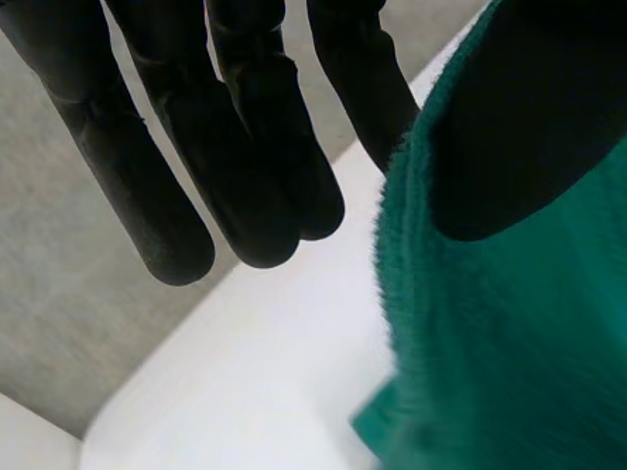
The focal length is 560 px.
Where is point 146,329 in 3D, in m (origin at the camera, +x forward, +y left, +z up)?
(0.654, 0.198, -0.113)

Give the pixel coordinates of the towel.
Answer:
(606,397)

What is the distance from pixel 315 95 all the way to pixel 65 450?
489 millimetres

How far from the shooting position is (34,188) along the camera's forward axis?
586 millimetres

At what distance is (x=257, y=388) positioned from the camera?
41.9 cm

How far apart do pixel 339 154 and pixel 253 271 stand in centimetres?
18.1

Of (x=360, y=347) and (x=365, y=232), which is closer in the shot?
(x=360, y=347)

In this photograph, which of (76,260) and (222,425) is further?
(76,260)

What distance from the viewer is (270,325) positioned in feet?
1.581

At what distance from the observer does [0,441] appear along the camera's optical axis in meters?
0.536

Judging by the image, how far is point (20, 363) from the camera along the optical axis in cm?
62.0

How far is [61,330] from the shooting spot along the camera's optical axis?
626 mm

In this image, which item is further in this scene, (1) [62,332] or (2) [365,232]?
(1) [62,332]

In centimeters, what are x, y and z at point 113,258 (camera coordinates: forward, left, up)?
(62.6, 22.4, -2.8)

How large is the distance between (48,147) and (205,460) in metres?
0.369

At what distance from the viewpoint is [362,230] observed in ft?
1.597

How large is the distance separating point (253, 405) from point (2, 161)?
0.377 meters

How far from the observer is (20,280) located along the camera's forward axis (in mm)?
602
